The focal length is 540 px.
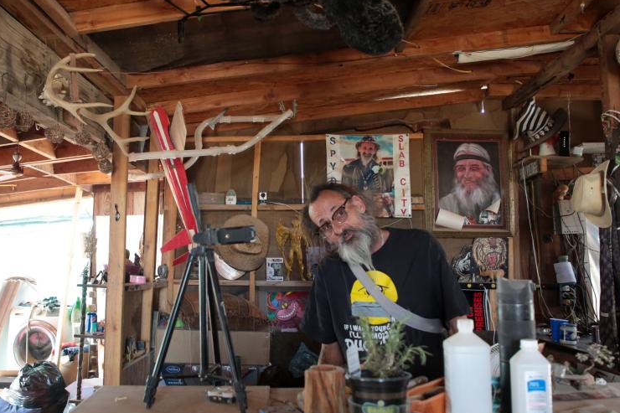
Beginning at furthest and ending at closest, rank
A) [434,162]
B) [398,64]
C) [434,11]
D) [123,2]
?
[434,162] > [398,64] > [434,11] > [123,2]

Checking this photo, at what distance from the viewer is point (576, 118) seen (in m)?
6.00

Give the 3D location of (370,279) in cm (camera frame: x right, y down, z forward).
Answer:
(28, 33, 241)

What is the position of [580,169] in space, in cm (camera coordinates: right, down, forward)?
(300, -41, 578)

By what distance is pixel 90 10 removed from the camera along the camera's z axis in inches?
128

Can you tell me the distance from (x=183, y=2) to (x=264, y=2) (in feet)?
2.51

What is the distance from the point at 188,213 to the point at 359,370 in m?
2.04

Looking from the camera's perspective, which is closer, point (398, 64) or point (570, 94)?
point (398, 64)

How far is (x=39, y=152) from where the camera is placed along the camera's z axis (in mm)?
5619

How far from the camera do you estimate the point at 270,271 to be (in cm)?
551

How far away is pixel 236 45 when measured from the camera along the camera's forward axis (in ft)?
13.1

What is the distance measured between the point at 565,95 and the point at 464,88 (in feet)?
4.11

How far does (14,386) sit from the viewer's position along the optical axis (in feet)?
18.8

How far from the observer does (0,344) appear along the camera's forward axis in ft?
25.9

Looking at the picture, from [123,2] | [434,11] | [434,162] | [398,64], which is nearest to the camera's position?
[123,2]

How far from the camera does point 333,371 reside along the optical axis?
1.58 m

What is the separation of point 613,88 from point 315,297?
280 centimetres

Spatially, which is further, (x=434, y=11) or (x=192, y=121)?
(x=192, y=121)

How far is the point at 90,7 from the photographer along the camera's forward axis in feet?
10.6

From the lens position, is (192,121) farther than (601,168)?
Yes

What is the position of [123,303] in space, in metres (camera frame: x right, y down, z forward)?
(-1.44, 0.76, 4.27)

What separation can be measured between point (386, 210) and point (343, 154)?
74 cm

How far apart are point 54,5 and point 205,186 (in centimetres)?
283
